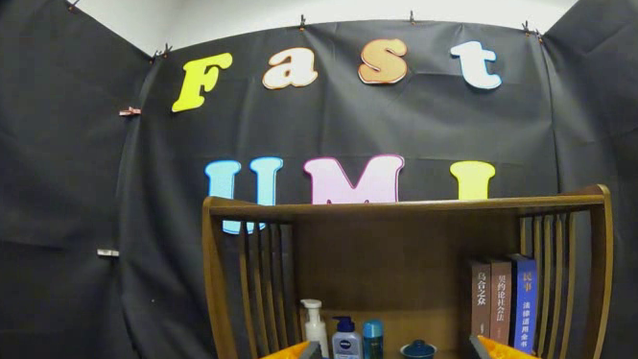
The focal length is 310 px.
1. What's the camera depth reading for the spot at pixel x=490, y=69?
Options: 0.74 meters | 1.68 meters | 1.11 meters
1.11 meters
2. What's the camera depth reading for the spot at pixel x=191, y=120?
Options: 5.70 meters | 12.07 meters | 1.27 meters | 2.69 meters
1.27 meters
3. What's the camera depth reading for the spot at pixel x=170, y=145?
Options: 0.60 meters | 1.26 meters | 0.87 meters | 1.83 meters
1.26 meters
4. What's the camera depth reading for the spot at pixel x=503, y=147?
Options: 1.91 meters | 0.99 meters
0.99 meters
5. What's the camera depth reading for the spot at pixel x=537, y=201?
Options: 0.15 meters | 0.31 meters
0.31 meters
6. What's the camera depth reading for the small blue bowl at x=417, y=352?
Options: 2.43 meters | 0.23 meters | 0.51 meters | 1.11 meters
0.51 meters
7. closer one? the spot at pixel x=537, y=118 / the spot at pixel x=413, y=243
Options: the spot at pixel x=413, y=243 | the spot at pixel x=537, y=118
the spot at pixel x=413, y=243
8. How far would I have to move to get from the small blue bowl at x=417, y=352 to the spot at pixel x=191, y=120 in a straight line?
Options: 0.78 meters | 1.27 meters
1.27 meters
